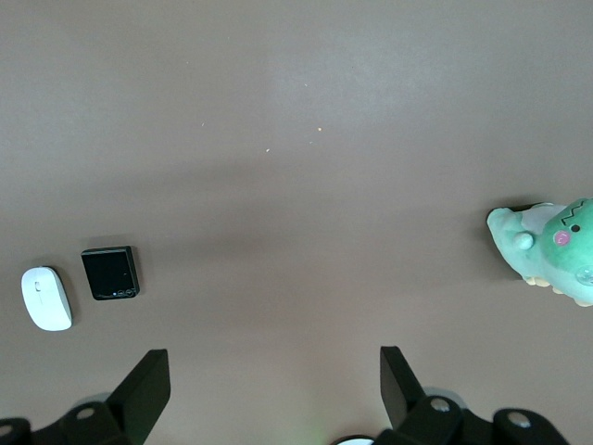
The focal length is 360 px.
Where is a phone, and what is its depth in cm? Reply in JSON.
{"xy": [110, 273], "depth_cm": 55.1}
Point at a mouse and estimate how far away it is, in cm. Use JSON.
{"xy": [46, 298], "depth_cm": 55.2}
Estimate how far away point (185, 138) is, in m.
0.512
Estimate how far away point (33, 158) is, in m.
0.517
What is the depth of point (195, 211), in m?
0.542
